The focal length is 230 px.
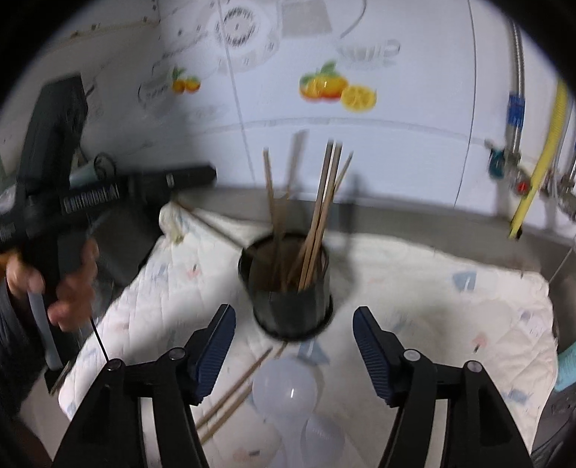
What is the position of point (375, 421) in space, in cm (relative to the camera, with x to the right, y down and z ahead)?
(9.9, 21.0, 18.1)

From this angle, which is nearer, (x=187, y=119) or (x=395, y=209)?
(x=395, y=209)

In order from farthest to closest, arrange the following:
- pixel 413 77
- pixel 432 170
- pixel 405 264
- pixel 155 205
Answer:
pixel 155 205 > pixel 405 264 > pixel 432 170 > pixel 413 77

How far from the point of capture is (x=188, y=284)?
1.257 ft

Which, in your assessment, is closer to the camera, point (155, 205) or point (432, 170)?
point (432, 170)

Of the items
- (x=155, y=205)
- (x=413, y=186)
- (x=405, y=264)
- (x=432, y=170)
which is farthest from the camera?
(x=155, y=205)

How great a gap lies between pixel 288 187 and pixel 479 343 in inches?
15.13

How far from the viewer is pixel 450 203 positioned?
11.04 inches

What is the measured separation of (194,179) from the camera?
6.04 inches

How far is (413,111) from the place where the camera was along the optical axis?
8.93 inches

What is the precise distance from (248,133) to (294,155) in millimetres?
82

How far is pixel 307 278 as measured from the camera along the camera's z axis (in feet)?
0.881

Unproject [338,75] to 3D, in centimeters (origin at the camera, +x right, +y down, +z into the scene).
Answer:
(6.2, -19.9, 23.3)

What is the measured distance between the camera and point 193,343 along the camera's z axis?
8.1cm

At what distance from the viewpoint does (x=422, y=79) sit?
0.638 feet

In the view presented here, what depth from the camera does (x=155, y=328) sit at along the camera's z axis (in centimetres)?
31.7

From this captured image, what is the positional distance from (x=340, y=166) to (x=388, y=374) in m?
0.295

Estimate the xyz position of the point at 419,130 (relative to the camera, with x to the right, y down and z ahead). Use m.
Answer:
(0.168, -0.136, 0.239)

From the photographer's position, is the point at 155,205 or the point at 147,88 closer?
the point at 147,88

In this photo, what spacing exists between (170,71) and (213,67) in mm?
95

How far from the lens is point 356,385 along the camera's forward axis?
0.222 metres

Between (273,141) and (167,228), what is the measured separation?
0.962 feet

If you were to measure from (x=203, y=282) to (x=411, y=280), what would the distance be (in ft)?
1.148
